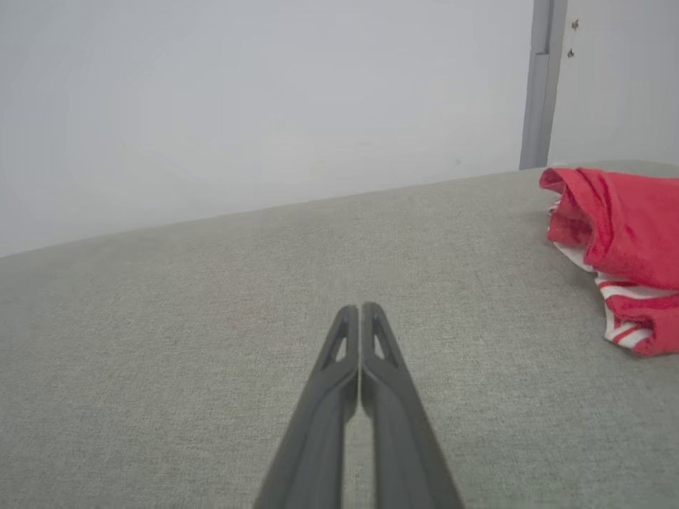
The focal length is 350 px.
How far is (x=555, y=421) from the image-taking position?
17.4 centimetres

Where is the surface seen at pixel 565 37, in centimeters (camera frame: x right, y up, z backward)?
(35.9, 34.6, -52.7)

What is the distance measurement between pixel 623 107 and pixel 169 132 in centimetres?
78.3

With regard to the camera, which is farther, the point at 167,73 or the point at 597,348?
the point at 167,73

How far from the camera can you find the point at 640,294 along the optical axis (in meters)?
0.21

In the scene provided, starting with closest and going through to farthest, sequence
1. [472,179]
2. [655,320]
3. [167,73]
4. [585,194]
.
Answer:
[655,320] < [585,194] < [472,179] < [167,73]

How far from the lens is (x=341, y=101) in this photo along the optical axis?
0.55 meters

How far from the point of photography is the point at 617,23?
20.16 inches

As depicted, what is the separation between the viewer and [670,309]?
191 mm

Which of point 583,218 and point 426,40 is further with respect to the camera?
point 426,40

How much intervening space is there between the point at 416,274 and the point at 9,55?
2.312 feet

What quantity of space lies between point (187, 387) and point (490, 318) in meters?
0.21

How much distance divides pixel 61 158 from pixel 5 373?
1.565 ft

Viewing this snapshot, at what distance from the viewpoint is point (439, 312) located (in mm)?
243

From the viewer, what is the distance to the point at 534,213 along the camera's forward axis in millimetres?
325

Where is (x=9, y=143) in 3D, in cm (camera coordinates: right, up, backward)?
(-58.0, 19.6, -61.2)

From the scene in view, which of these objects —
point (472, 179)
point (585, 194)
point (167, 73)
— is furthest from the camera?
point (167, 73)

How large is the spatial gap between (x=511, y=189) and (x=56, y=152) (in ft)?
2.41

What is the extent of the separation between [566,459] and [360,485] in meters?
0.10

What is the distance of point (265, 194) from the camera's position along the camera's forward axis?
645 mm

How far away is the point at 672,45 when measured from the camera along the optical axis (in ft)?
1.71

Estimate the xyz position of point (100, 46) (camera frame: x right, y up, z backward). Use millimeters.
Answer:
(-357, 312, -521)
